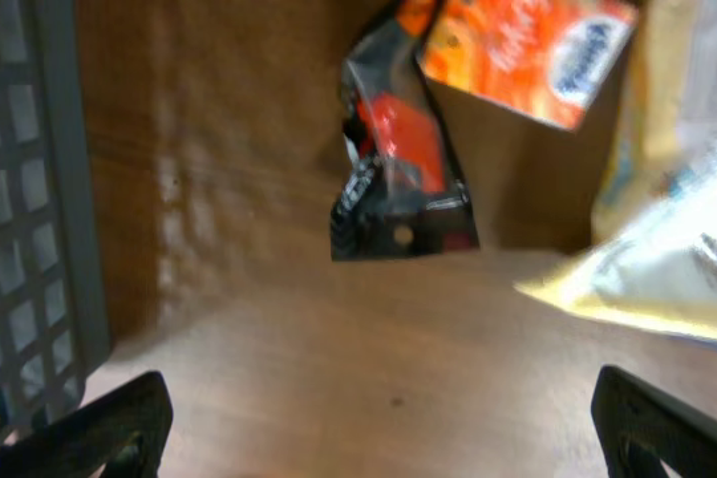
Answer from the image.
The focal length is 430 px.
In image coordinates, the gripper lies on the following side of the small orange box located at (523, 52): left.
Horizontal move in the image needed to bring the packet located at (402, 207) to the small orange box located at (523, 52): right.
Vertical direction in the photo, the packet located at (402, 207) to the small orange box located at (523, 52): up.
